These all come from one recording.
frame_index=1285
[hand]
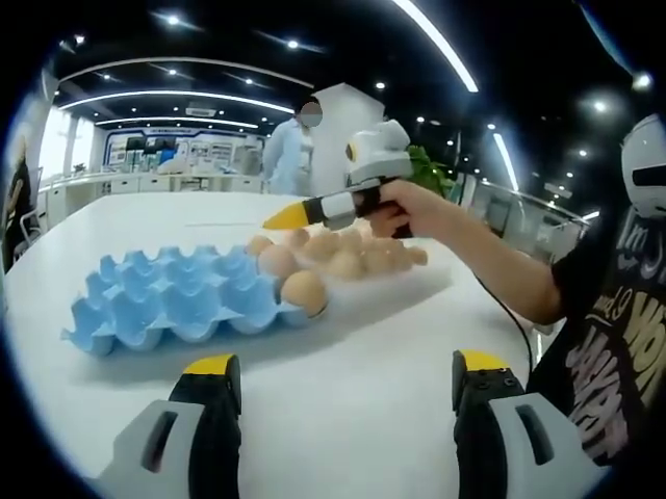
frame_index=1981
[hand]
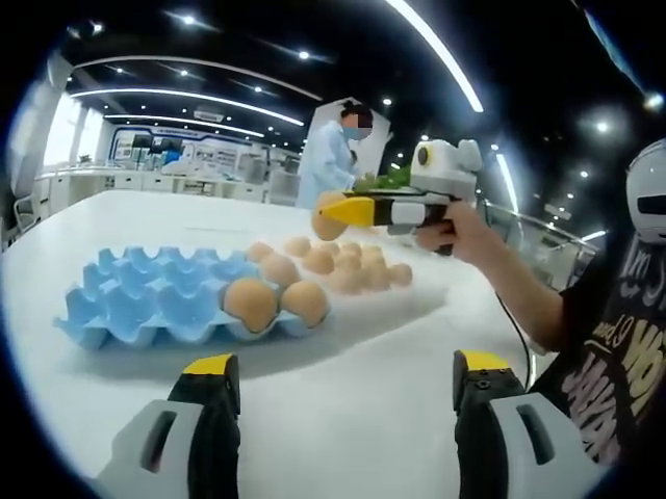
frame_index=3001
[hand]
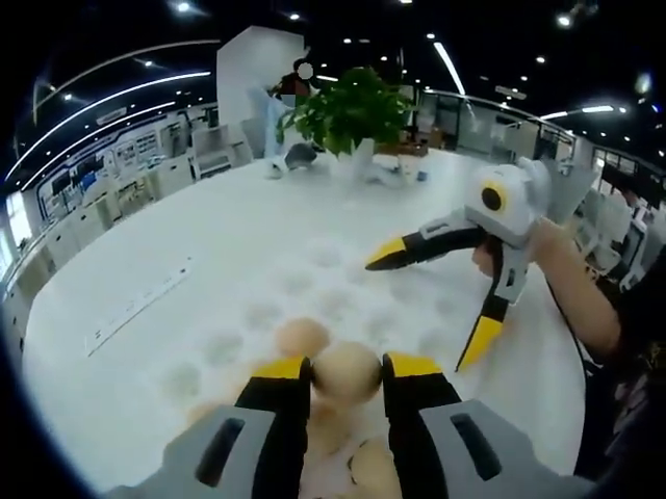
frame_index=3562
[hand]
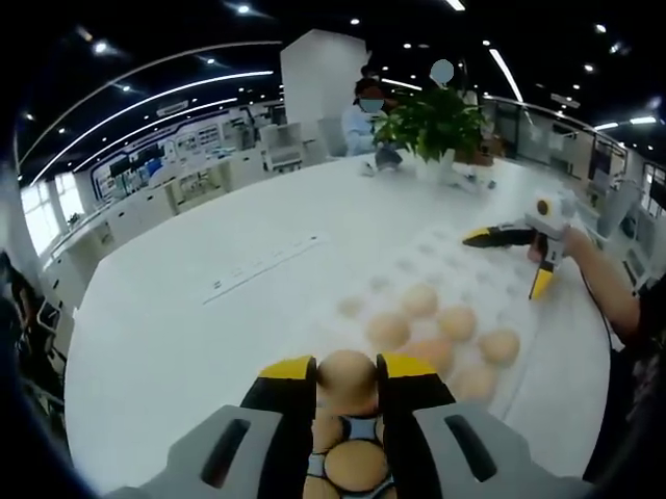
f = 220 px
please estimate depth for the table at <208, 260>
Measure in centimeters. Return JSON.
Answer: {"estimate_cm": 39.8}
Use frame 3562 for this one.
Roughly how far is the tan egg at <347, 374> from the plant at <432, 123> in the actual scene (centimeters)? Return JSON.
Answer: {"estimate_cm": 67.4}
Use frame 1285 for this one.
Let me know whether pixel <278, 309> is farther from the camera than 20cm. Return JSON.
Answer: {"estimate": false}
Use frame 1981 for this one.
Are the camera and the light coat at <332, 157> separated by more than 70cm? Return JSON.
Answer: {"estimate": true}
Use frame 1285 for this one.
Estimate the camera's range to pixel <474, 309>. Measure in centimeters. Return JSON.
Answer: {"estimate_cm": 27.0}
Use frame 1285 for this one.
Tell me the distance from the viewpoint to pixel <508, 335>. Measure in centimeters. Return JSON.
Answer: {"estimate_cm": 20.9}
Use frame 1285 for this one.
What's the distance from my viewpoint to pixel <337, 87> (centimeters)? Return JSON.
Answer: {"estimate_cm": 295.5}
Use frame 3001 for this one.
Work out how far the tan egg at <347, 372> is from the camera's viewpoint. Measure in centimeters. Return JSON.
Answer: {"estimate_cm": 9.6}
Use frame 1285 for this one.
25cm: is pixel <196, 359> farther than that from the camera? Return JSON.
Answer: {"estimate": false}
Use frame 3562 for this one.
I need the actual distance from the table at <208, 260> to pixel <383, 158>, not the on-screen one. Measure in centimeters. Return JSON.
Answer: {"estimate_cm": 73.1}
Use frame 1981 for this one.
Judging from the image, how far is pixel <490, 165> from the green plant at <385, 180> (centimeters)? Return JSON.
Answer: {"estimate_cm": 411.9}
